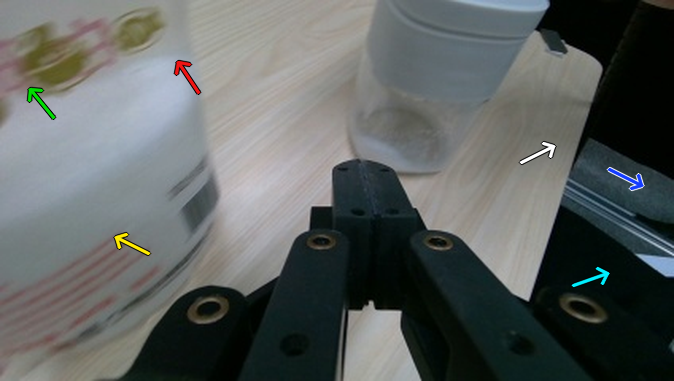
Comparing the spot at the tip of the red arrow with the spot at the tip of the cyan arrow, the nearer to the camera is the spot at the tip of the red arrow.
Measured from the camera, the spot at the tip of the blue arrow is 1229 mm away.
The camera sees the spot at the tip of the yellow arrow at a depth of 113 mm.
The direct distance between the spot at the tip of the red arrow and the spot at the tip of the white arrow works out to 291 mm.
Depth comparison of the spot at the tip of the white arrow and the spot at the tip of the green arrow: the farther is the spot at the tip of the white arrow.
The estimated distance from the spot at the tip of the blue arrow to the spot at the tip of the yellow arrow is 1614 mm.
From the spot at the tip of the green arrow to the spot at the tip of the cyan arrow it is 397 mm.
